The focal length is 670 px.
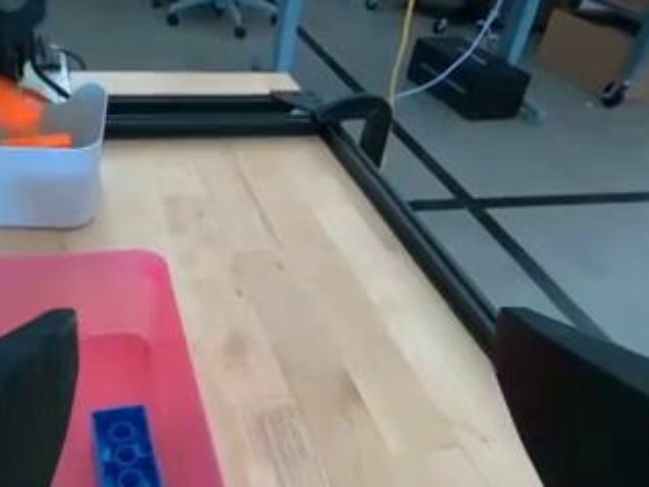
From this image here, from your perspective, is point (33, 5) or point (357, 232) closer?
point (33, 5)

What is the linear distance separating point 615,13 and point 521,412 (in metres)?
3.960

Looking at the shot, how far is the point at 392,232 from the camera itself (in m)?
0.621

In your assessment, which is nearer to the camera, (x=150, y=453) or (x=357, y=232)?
(x=150, y=453)

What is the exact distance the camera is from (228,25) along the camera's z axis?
140.43 inches

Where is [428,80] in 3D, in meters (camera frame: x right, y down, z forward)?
(0.484, -0.781, 3.261)

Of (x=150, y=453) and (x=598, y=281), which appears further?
(x=598, y=281)

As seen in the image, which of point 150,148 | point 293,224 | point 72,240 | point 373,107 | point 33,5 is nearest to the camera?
point 33,5

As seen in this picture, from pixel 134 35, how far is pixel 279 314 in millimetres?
3069

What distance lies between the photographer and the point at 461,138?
289.2 centimetres

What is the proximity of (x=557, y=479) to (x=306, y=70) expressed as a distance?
10.654 ft

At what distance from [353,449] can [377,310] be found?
0.448 feet

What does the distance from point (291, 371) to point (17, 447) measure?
38.2cm

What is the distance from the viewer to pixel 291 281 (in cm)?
53.7

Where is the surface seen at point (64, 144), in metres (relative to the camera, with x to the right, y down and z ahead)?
(-0.233, -0.089, 0.564)

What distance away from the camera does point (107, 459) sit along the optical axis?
35.2cm

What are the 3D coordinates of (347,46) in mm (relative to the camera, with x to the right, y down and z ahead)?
(109, -1072, 3621)

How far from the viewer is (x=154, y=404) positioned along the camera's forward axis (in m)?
0.406

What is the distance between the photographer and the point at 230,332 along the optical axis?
474 millimetres

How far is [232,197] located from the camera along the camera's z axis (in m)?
0.621

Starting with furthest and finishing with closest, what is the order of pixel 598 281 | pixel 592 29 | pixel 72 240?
pixel 592 29, pixel 598 281, pixel 72 240

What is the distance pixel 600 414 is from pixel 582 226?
8.258 ft

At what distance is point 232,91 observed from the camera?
0.811 metres
